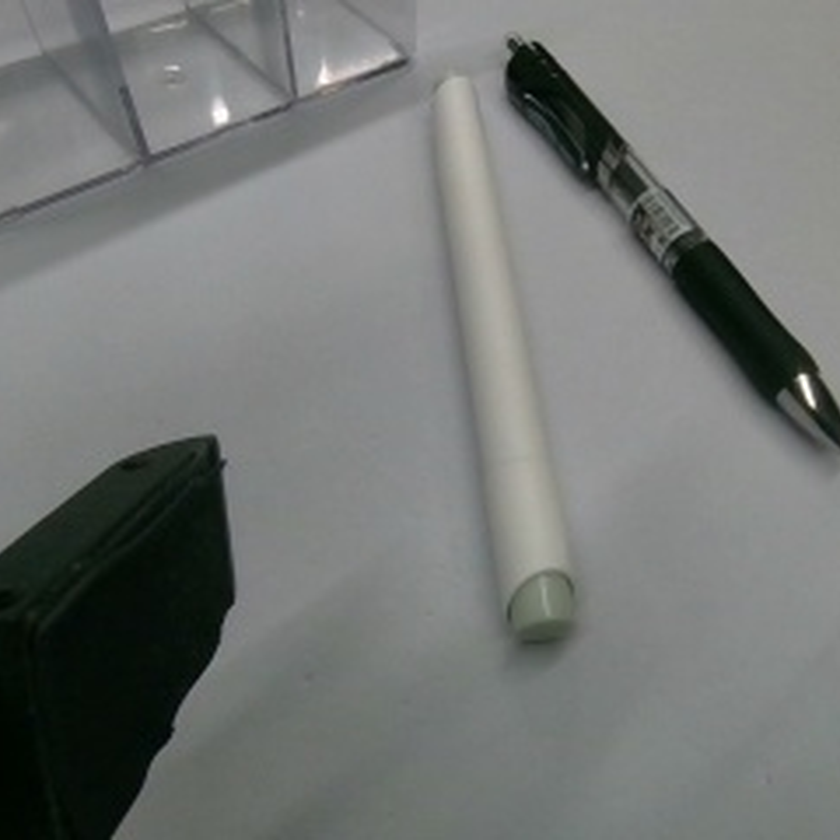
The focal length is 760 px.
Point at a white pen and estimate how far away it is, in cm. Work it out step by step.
Position in the image: (498, 369)
Edges: (468, 365), (527, 355)
Size in the image = sqrt((527 - 468)^2 + (365 - 355)^2) = 60 px
Physical size: about 1.2 cm
Distance from the camera = focal length * physical size / size in the image = 760 * 1.2 / 60 = 15.2 cm
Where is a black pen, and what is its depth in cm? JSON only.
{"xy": [680, 246], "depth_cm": 16.9}
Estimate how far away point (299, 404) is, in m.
0.15
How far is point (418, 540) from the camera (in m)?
0.13
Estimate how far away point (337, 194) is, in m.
0.18
